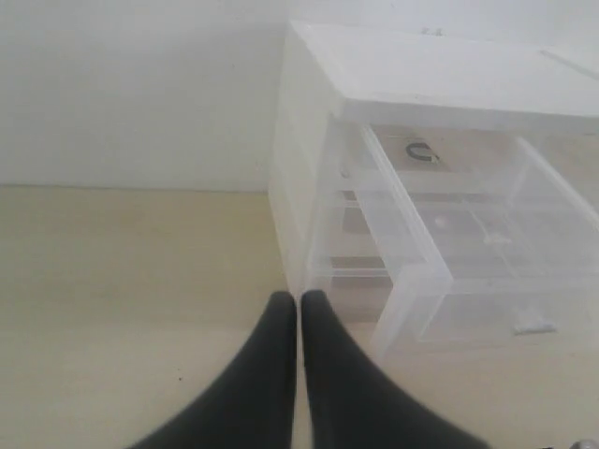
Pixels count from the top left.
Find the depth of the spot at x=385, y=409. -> I'd estimate 2.6 inches.
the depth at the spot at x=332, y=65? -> I'd say 15.4 inches.
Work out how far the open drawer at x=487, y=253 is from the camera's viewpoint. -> Close to 17.6 inches.
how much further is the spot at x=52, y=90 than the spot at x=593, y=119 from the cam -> That's about 6.4 inches.
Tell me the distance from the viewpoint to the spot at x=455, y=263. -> About 17.6 inches from the camera.
